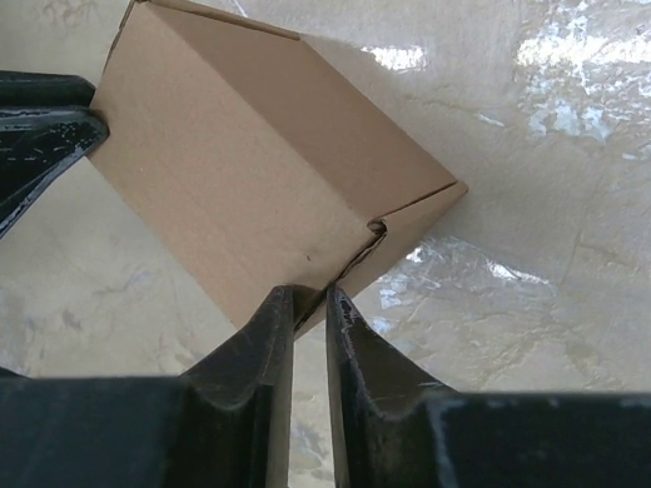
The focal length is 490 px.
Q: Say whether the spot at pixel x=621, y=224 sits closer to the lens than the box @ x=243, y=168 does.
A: no
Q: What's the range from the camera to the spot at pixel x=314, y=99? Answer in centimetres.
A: 18.0 centimetres
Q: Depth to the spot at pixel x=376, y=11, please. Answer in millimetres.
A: 219 millimetres
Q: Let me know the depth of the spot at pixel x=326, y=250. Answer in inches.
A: 5.4 inches
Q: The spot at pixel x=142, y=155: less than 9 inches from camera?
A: yes
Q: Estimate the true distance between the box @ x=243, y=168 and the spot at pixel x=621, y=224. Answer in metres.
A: 0.150 metres
